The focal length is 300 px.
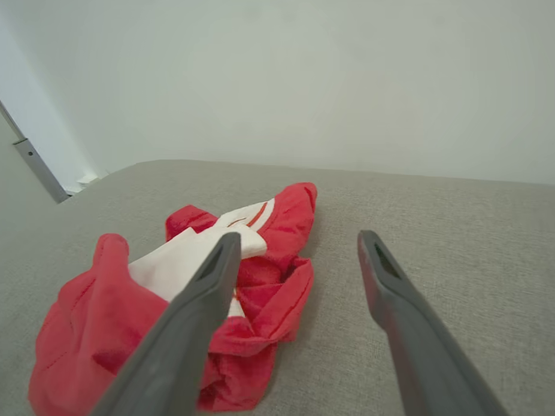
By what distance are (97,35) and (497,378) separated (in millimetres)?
946

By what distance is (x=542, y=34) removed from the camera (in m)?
0.352

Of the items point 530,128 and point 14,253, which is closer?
point 530,128

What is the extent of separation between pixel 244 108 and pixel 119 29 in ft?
1.115

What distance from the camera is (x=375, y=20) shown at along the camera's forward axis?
1.464 ft

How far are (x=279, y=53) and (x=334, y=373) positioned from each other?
53.2 cm

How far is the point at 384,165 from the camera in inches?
21.40

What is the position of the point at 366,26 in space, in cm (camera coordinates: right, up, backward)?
(13.6, 27.8, -45.6)

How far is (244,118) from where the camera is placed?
0.651 m

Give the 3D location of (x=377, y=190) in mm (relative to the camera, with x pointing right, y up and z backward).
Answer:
(120, 22, -346)

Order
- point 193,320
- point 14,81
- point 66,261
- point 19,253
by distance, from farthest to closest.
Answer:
point 14,81 → point 19,253 → point 66,261 → point 193,320

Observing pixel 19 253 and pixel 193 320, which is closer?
pixel 193 320

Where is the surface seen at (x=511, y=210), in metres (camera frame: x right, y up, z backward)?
(0.221, -0.001, -0.256)

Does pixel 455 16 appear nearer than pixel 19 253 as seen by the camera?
Yes

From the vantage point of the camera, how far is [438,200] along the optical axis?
297mm

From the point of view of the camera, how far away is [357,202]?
331 millimetres

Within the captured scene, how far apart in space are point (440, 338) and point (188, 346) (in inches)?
2.41

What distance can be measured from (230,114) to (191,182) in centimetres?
23.5

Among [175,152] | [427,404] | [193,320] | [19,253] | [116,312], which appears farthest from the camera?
[175,152]

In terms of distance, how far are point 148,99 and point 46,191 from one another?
1.909 ft

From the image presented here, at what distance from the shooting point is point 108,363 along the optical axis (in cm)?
15.1

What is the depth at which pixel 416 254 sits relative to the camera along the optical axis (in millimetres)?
236

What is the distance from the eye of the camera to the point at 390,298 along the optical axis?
3.19 inches
